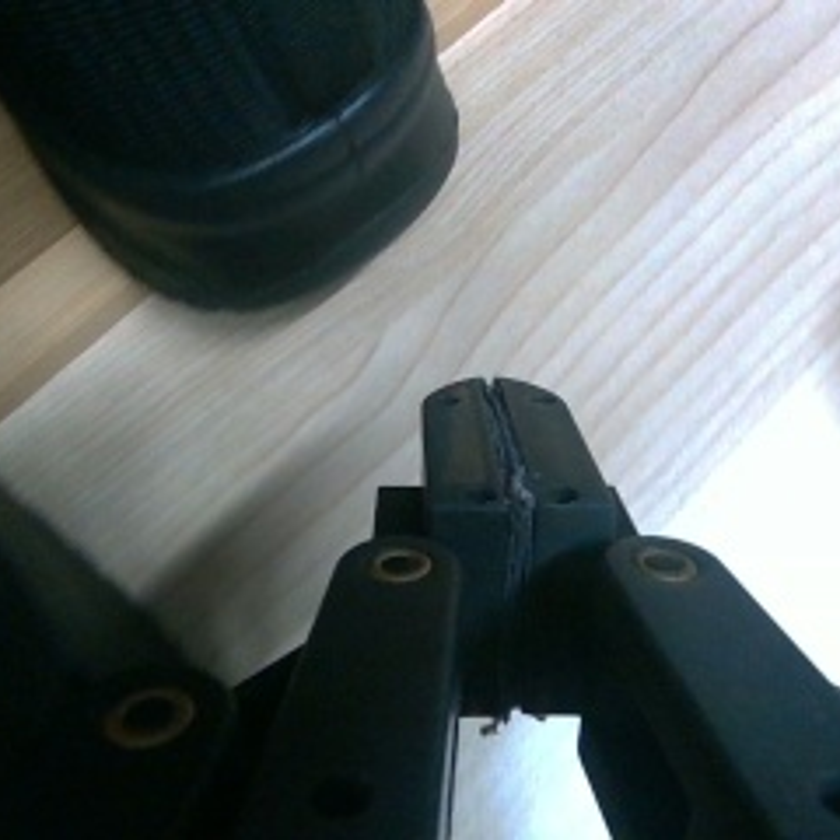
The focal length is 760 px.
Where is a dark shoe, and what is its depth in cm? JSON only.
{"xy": [239, 124], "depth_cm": 12.9}
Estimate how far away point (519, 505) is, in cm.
8.1
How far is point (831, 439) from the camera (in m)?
0.174
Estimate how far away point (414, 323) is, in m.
0.181
